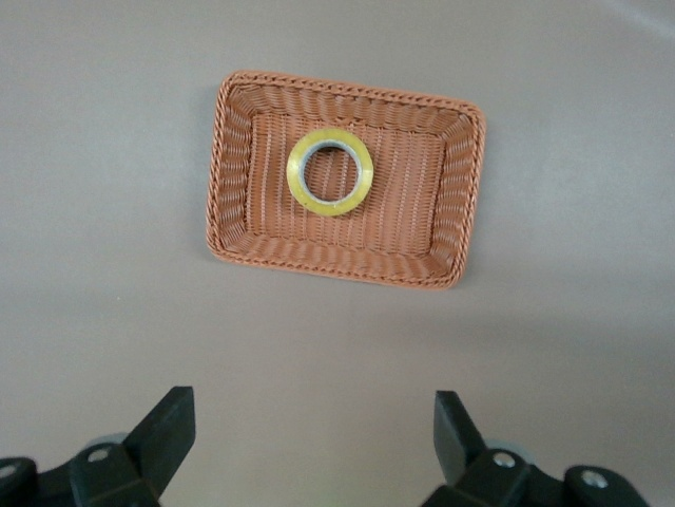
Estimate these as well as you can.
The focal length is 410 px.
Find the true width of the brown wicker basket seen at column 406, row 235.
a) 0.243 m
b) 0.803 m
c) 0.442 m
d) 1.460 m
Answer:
a) 0.243 m
